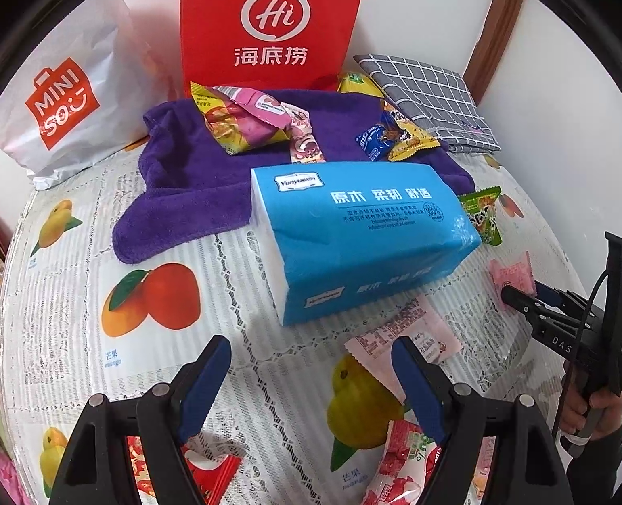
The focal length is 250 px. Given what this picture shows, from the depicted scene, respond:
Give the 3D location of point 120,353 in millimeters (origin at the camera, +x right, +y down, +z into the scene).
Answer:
(-127, 63, 119)

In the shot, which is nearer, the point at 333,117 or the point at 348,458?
the point at 348,458

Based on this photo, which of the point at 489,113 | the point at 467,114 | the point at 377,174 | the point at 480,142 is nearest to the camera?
the point at 377,174

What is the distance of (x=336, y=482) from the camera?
0.097 meters

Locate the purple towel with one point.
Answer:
(194, 187)

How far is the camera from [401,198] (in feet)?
0.495

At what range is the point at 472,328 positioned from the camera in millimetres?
173

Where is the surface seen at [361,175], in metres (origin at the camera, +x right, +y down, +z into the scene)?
(0.033, -0.052, 0.157)

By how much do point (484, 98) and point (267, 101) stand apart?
26.68 inches

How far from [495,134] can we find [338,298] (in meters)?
0.714

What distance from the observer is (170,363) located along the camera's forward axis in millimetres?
124

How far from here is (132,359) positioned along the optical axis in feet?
0.389

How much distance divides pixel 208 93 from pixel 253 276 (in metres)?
0.172

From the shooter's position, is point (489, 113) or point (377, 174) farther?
point (489, 113)

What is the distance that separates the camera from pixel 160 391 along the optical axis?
2.47 inches

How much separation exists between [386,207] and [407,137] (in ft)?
0.595

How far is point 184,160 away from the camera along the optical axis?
22.0cm

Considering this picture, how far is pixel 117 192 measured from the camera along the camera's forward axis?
0.191 meters
